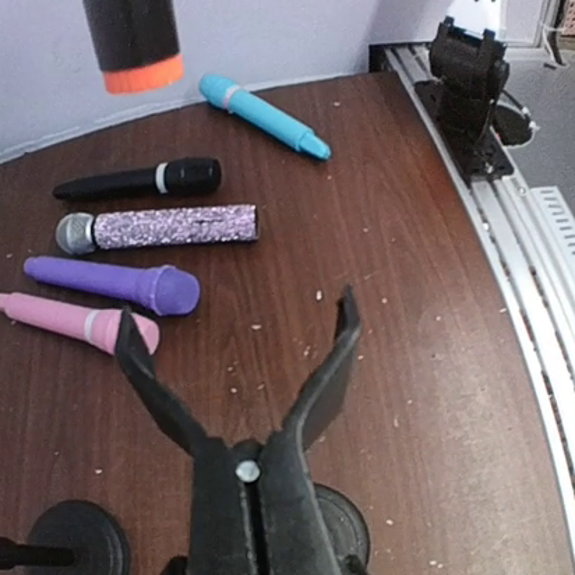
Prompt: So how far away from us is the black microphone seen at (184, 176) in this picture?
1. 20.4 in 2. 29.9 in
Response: 1

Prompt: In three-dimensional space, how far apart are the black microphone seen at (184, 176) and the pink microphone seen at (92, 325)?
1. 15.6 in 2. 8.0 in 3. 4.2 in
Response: 2

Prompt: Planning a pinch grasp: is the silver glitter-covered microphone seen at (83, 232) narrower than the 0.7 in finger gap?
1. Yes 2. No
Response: 2

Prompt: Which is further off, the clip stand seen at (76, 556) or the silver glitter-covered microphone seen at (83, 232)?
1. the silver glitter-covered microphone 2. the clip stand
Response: 1

